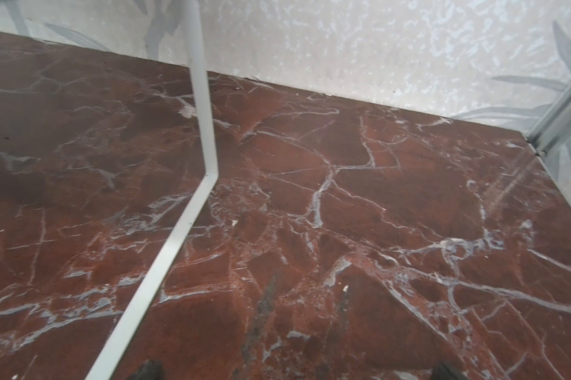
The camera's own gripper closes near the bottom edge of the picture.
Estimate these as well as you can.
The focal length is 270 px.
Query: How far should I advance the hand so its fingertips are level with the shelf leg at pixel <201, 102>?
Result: Approx. 0.152 metres.
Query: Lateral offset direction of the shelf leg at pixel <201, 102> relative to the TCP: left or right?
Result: Hmm, left.
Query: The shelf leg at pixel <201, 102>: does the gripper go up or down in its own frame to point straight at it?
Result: The gripper should go up.
